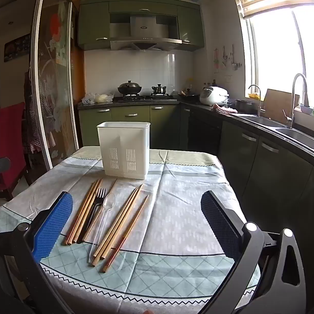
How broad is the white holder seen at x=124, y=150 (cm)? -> 14.3 cm
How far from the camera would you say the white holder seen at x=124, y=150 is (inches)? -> 17.0 in
